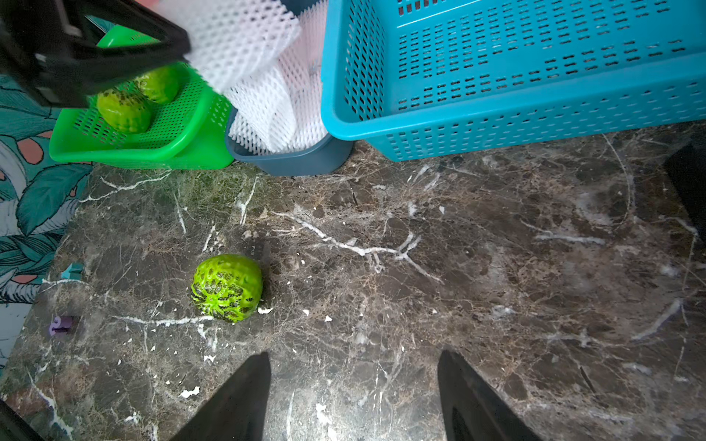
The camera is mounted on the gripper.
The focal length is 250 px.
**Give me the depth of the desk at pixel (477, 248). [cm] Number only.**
23.9

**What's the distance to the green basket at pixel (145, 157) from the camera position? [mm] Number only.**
308

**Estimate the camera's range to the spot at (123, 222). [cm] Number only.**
45.3

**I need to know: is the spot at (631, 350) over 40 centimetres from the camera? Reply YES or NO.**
NO

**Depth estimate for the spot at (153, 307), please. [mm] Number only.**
368

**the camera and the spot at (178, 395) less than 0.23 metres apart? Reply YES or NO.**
NO

